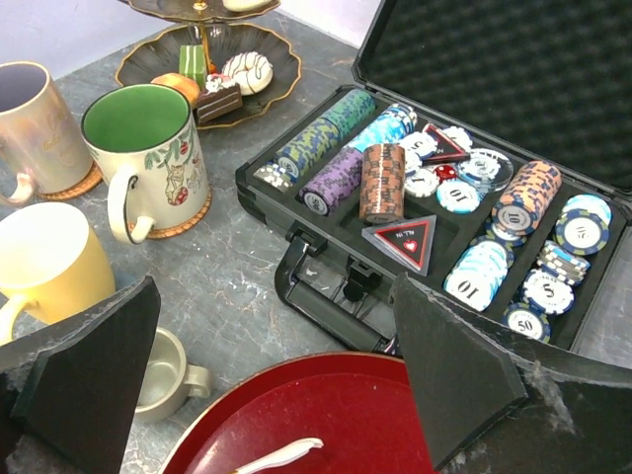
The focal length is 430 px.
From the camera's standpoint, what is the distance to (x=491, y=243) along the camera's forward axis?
405mm

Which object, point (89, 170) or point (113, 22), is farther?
point (113, 22)

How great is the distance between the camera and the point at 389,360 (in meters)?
0.348

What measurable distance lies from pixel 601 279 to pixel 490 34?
0.273 m

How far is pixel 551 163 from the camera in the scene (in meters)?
0.432

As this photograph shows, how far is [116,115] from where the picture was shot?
0.407m

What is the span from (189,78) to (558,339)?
1.676ft

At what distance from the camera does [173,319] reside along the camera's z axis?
1.270 feet

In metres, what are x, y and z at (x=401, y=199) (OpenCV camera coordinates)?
(0.075, -0.033, 0.390)

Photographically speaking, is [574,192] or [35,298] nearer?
[35,298]

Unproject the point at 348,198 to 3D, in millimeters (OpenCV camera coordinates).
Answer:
(30, -36, 414)

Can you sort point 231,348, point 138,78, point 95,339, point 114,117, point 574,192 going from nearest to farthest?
1. point 95,339
2. point 231,348
3. point 114,117
4. point 574,192
5. point 138,78

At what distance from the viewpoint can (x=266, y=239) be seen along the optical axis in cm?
44.6

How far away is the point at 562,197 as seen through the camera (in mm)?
428

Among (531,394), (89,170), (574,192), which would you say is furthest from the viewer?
(89,170)

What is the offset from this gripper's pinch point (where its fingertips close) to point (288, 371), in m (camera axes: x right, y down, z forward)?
(-0.008, 0.093, 0.198)

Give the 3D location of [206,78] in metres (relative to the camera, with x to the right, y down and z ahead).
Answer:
(-0.149, -0.215, 0.568)

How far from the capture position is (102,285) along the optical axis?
1.138 ft

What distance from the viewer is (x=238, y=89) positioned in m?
0.542

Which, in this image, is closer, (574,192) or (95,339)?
(95,339)

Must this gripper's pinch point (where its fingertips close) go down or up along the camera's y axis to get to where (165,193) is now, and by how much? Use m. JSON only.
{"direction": "up", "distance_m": 0.059}

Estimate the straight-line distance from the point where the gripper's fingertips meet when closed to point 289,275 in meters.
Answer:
0.242

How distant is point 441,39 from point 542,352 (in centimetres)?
48.1

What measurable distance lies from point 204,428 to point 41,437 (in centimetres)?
27.1

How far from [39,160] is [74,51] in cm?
36.9

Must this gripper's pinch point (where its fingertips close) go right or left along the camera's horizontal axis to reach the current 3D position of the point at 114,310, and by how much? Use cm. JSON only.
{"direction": "left", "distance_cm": 3.7}

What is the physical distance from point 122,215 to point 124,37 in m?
0.539
